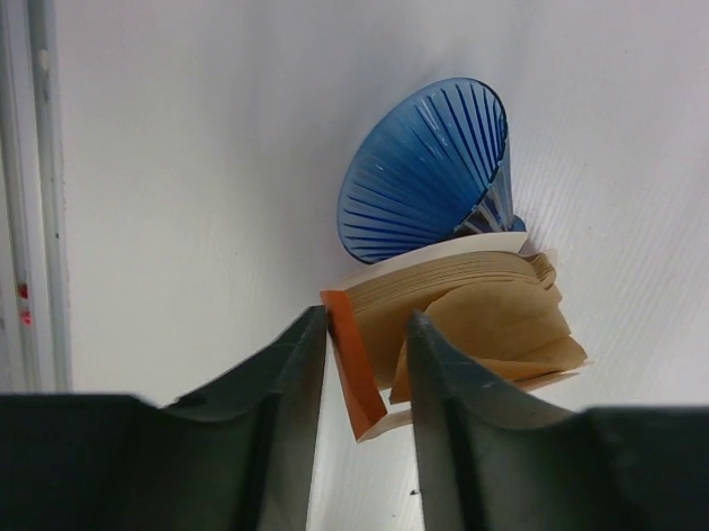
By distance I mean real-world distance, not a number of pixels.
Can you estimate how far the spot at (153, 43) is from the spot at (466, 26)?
roughly 15.4 centimetres

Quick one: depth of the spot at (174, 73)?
roughly 21.8 centimetres

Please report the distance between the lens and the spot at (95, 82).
roughly 21.8 centimetres

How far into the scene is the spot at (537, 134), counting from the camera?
roughly 23.6 centimetres

